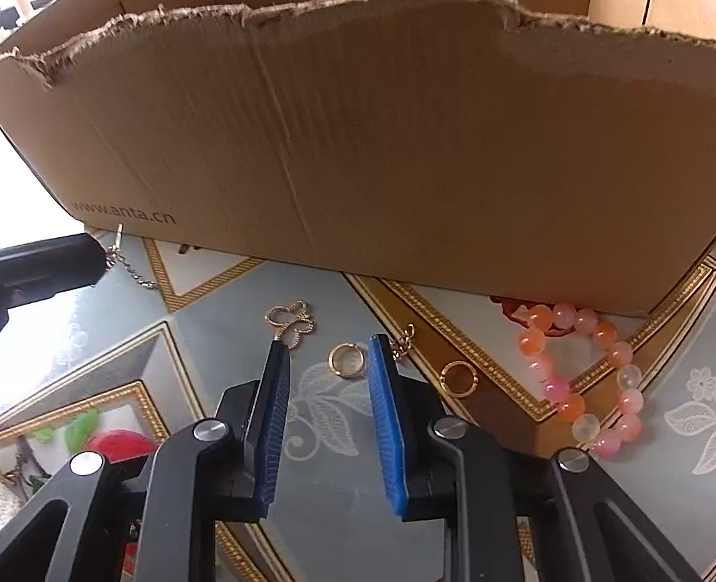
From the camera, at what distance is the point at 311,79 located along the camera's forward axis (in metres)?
0.087

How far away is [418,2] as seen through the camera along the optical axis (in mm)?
64

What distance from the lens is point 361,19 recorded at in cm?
7.0

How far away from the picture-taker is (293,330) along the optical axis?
156mm

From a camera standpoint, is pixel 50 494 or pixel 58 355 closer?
pixel 50 494

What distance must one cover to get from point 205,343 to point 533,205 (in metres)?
0.128

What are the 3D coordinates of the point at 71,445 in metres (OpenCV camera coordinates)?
(-0.118, 0.069, 0.135)

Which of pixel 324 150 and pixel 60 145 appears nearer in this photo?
pixel 324 150

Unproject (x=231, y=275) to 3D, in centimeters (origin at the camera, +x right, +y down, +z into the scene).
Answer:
(-5.4, -0.6, 17.2)

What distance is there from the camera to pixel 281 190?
12.9cm

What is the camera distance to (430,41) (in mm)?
71

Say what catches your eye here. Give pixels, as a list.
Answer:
- bead bracelet [582, 380]
- gold ring [346, 362]
- thin silver chain [117, 257]

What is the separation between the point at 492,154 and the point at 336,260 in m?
0.079

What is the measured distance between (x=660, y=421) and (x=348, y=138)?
0.474 feet

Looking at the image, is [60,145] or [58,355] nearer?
[60,145]

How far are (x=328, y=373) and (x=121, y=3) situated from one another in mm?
247

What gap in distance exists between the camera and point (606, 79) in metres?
0.066

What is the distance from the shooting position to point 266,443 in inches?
3.22
